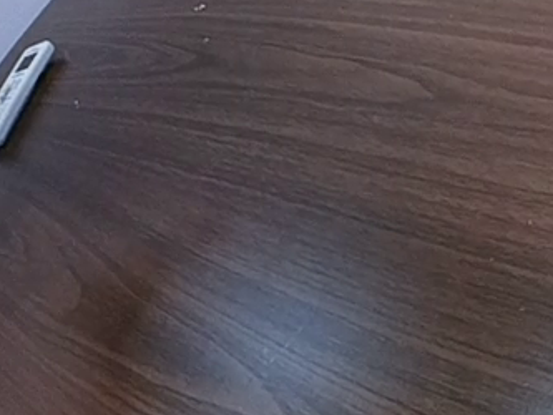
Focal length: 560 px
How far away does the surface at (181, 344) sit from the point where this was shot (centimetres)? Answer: 29.1 centimetres
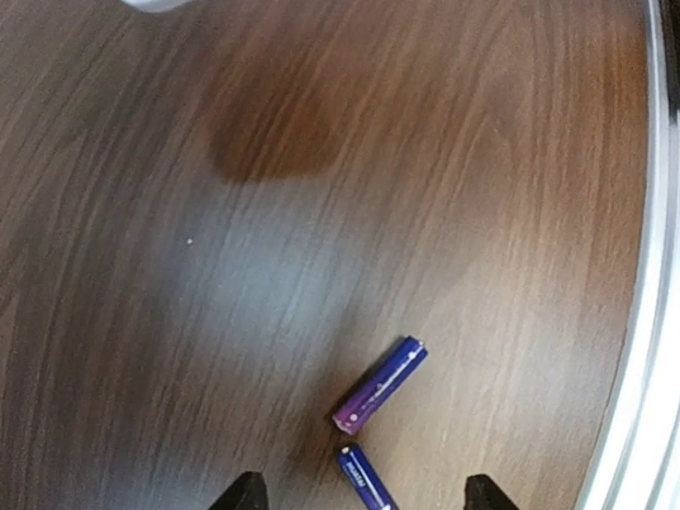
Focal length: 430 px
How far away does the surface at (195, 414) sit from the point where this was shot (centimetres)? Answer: 15.0 centimetres
